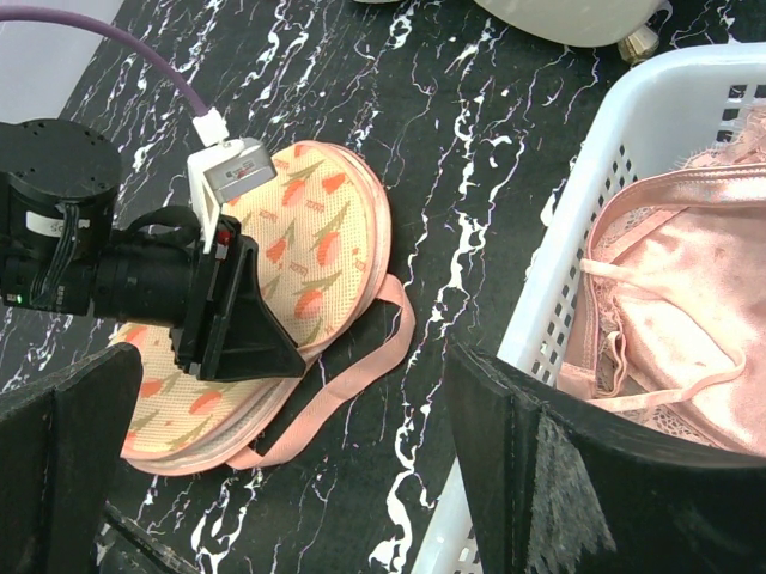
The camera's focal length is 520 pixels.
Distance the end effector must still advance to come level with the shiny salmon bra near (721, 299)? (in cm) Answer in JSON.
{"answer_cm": 5.7}
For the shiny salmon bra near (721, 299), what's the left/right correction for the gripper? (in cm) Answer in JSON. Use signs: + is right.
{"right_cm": 18.7}
